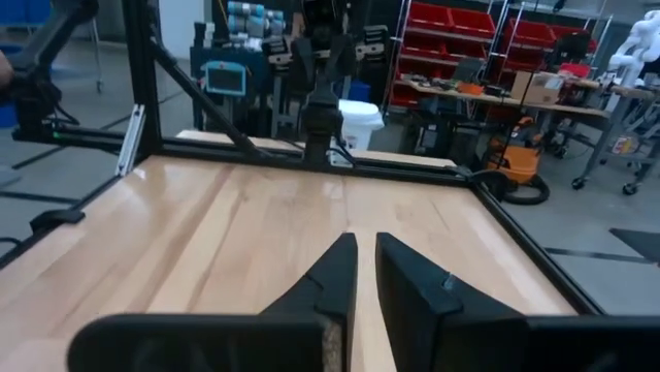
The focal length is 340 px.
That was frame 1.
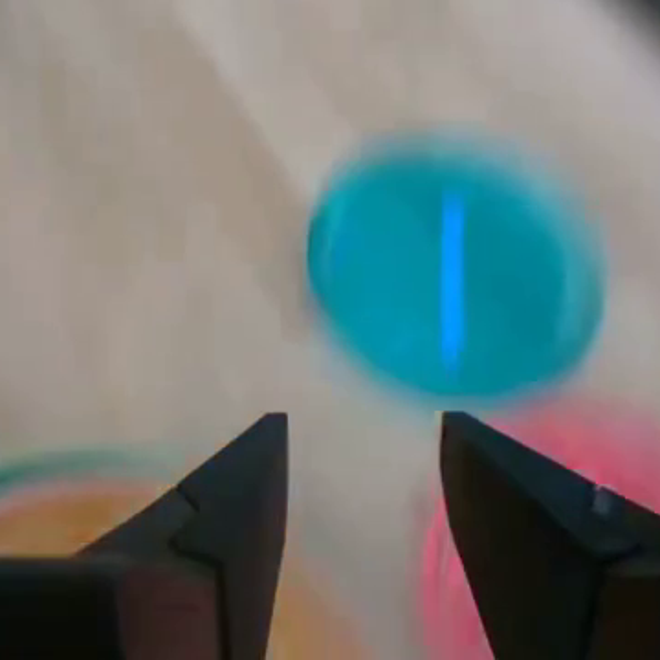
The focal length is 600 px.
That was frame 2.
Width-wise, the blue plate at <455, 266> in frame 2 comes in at 0.16 m.
